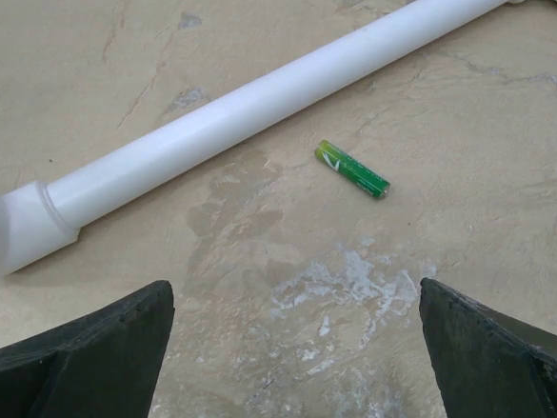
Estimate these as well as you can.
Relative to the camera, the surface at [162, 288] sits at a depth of 136mm.
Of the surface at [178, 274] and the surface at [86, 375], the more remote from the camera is the surface at [178, 274].
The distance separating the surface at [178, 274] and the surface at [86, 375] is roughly 114mm.
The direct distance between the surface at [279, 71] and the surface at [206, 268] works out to 110mm.
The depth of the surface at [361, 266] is 195mm.
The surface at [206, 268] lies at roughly 202mm from the camera.
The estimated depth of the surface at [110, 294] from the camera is 200mm.
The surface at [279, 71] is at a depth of 223mm.
